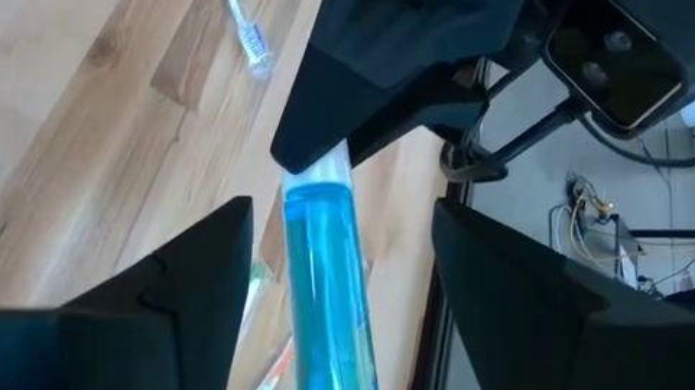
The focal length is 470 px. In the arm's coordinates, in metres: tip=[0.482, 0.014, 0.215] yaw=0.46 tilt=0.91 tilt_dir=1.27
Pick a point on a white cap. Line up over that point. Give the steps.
White cap: at (330, 171)
Where the gripper would land: (59, 237)
Offset right in the picture ~ 0.018 m
Offset up in the picture ~ 0.016 m
Picture right, in the arm's axes = (cos(yaw), sin(yaw)) = (cos(0.46), sin(0.46)) = (0.896, 0.444)
Picture up, in the arm's axes = (-sin(yaw), cos(yaw)) = (-0.444, 0.896)
Move = offset right * picture right + offset up * picture up = 0.018 * (0.896, 0.444) + 0.016 * (-0.444, 0.896) = (0.009, 0.022) m
Target = tip + move = (0.482, 0.014) + (0.009, 0.022) = (0.491, 0.036) m
Length of the move = sqrt(0.009**2 + 0.022**2) = 0.024 m
Lined up before the move (within 0.02 m)? 0.024 >= 0.02, so no
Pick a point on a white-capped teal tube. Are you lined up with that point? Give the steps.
White-capped teal tube: at (335, 370)
Where the gripper would land: (59, 237)
Offset right in the picture ~ 0.009 m
Offset up in the picture ~ -0.037 m
Picture right, in the arm's axes = (cos(yaw), sin(yaw)) = (cos(0.46), sin(0.46)) = (0.896, 0.444)
Picture up, in the arm's axes = (-sin(yaw), cos(yaw)) = (-0.444, 0.896)
Move = offset right * picture right + offset up * picture up = 0.009 * (0.896, 0.444) + (-0.037) * (-0.444, 0.896) = (0.024, -0.029) m
Target = tip + move = (0.482, 0.014) + (0.024, -0.029) = (0.506, -0.015) m
Length of the move = sqrt(0.024**2 + (-0.029)**2) = 0.038 m
Lined up (within 0.02 m)? 0.038 >= 0.02, so no
